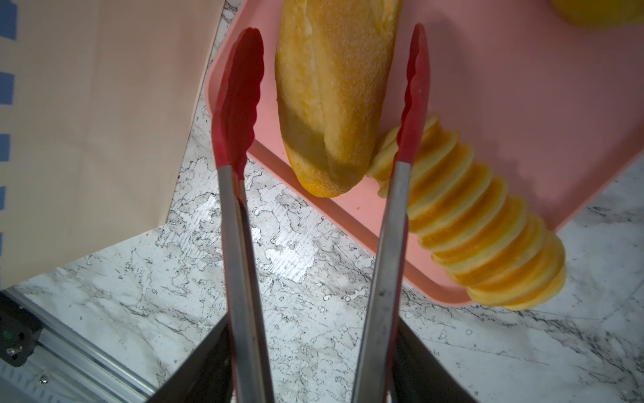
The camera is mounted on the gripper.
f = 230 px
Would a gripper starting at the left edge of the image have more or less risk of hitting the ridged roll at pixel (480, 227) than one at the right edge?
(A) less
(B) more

A

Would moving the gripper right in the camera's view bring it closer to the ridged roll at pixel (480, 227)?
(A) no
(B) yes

B

